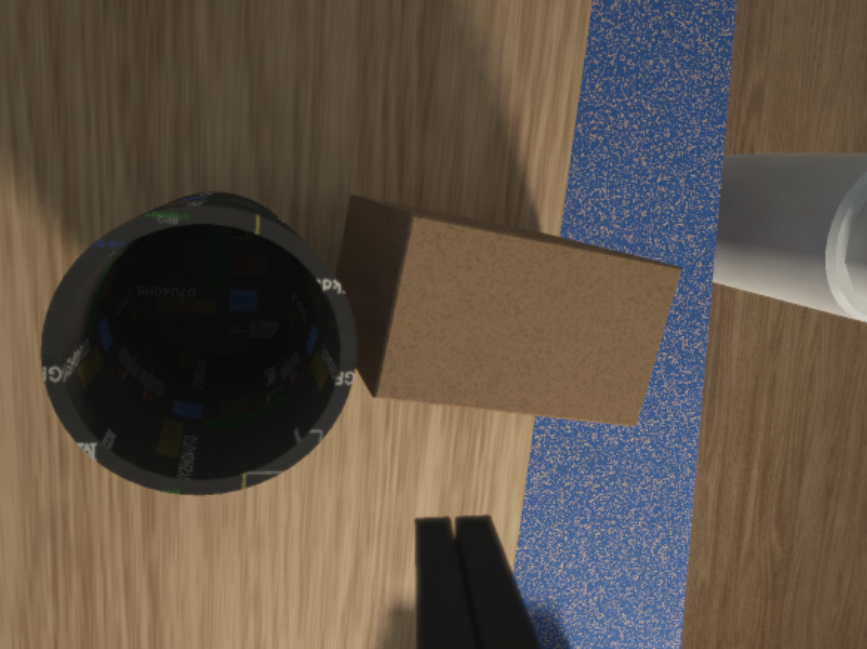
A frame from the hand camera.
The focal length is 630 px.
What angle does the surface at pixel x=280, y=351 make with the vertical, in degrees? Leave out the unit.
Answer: 1
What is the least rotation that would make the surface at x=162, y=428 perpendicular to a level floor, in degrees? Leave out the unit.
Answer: 1
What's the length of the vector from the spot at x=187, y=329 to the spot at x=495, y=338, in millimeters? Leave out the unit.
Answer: 137
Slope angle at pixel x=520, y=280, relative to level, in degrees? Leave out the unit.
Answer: 0
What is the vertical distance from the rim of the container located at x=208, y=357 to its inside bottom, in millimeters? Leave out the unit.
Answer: 104
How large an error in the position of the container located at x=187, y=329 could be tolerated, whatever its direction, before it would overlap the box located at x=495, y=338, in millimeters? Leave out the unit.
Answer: 10
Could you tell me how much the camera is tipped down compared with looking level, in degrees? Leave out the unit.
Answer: 67
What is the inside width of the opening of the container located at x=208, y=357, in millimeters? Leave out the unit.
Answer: 70
